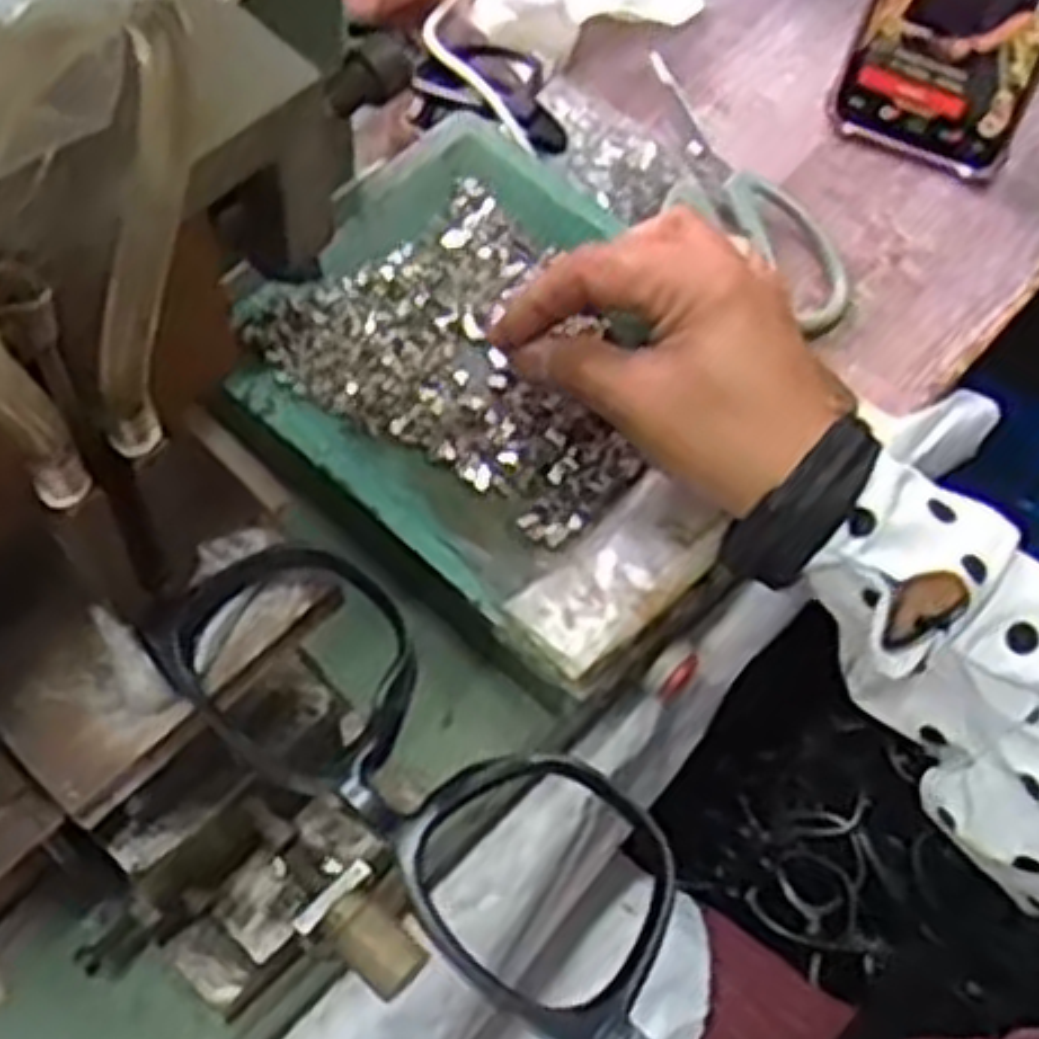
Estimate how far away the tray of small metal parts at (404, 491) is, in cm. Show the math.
Endpoints: (333, 231), (712, 569)
Actual size ≈ 17.5 cm
Apparent size = sqrt((712 - 333)^2 + (569 - 231)^2) = 508 px
Focal length ≈ 1440 px
Distance from the camera = focal length * actual size / apparent size = 1440 * 17.5 / 508 = 49.6 cm
